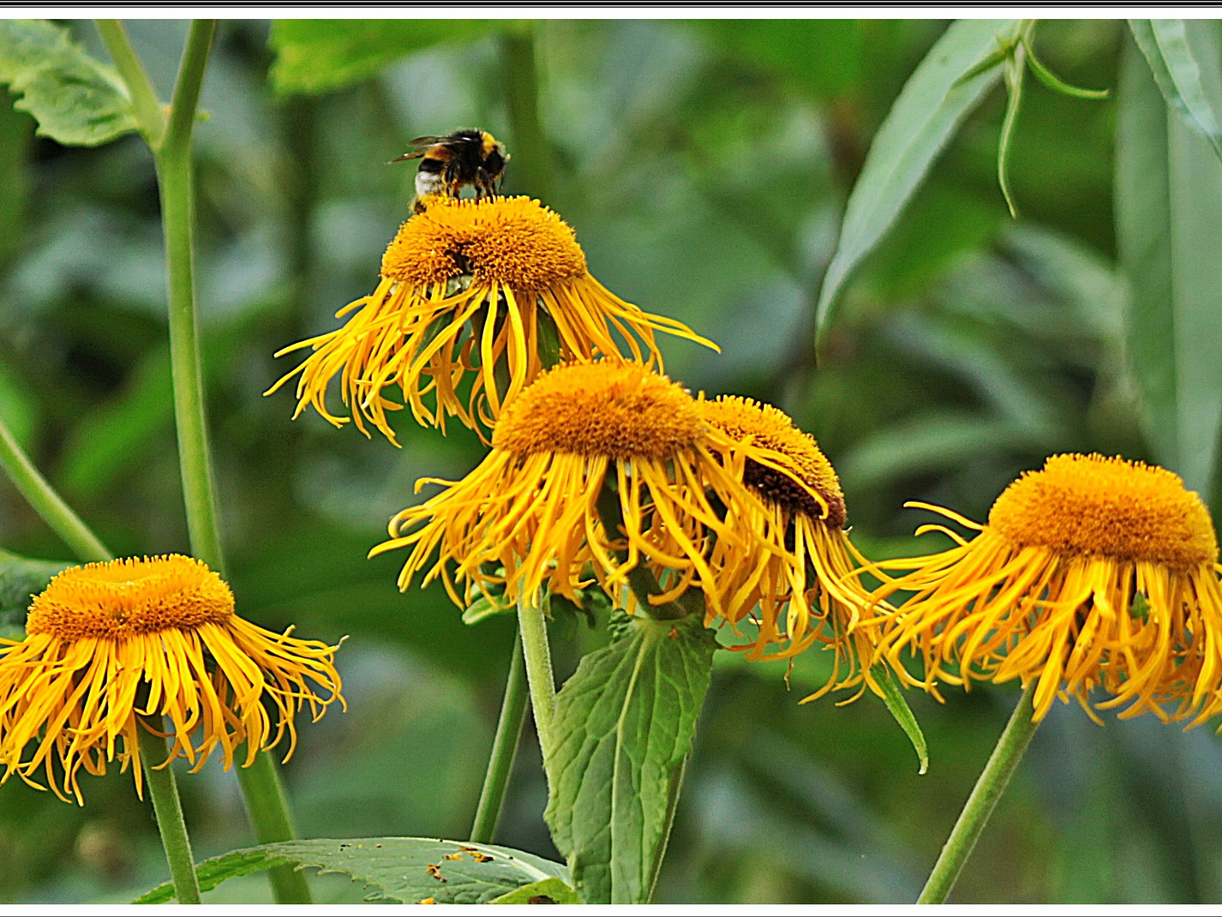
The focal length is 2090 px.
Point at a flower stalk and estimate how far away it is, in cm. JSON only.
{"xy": [188, 389], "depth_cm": 36.9}
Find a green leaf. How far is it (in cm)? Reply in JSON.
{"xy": [1176, 266], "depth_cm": 47.0}
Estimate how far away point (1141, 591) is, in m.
0.306
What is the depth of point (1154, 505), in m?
0.307
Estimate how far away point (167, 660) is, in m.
0.306
